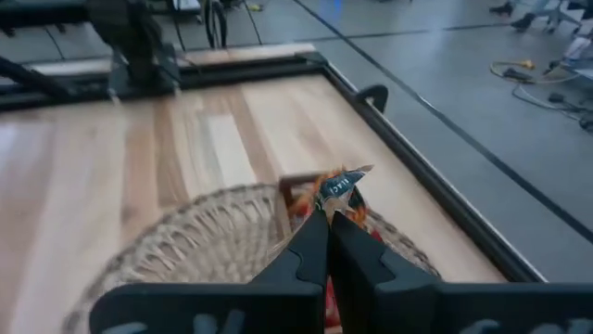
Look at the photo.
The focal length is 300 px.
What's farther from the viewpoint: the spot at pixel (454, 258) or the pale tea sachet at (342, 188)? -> the spot at pixel (454, 258)
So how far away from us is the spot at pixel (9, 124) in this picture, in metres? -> 0.477m
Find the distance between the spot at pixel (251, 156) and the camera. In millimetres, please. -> 460mm
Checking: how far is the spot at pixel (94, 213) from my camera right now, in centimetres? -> 36.3cm
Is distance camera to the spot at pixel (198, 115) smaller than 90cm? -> yes
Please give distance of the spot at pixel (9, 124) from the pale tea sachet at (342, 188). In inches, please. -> 23.8in
